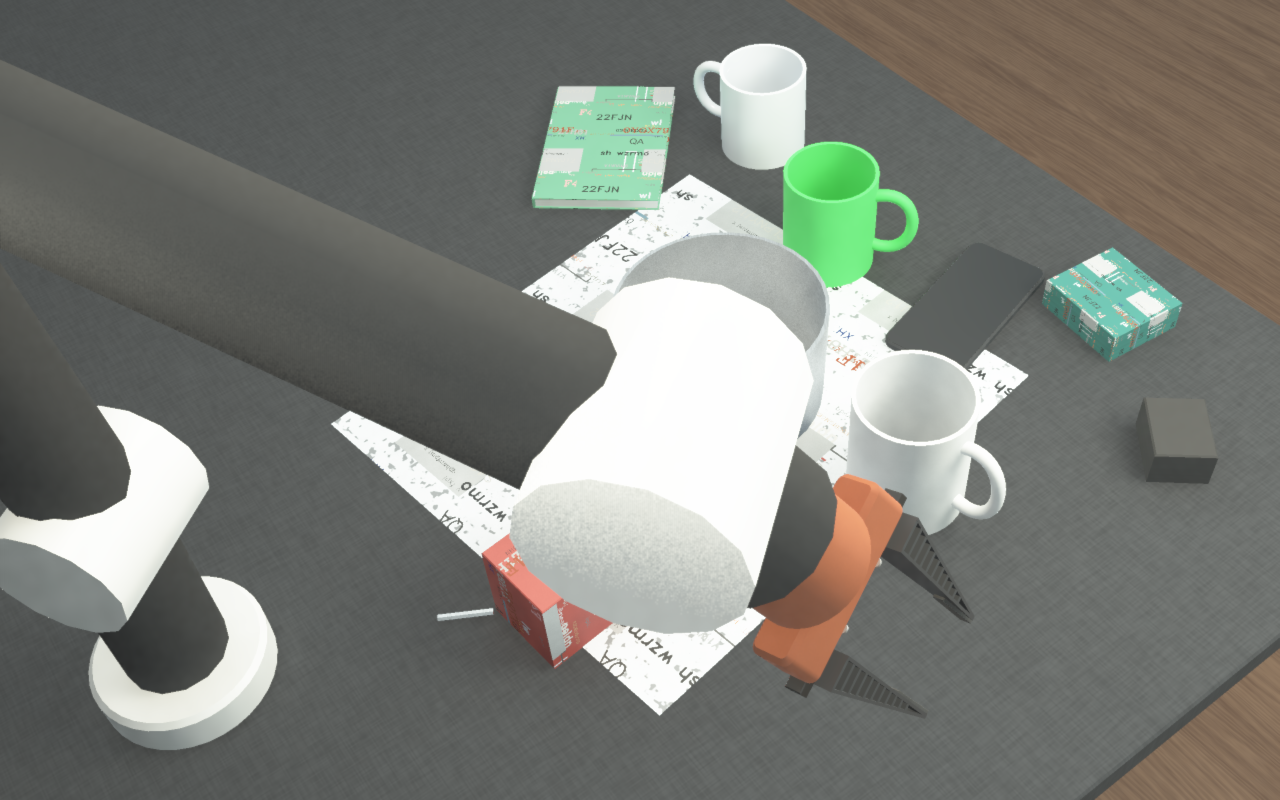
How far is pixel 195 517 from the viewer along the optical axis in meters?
1.088

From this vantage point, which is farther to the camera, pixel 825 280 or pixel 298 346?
pixel 825 280

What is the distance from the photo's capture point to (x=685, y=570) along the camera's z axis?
0.505 metres

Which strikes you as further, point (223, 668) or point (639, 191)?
point (639, 191)

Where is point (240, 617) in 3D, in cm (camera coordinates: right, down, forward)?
(-28.5, 15.5, 98.0)

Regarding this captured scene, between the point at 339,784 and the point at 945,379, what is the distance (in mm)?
514

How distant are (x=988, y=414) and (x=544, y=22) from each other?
705 millimetres

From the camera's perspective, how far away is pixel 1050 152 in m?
2.281

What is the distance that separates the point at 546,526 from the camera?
20.09 inches

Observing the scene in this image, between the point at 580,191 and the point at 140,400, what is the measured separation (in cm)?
43.7

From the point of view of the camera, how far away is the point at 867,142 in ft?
4.383

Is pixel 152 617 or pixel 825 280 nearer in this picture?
pixel 152 617

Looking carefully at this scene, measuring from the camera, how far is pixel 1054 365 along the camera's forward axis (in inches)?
44.49

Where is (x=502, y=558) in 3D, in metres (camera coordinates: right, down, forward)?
(-0.095, 0.109, 0.950)

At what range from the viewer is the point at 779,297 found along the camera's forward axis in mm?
1148

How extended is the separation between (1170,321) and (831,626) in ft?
2.142

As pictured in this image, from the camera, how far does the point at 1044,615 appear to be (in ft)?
3.201
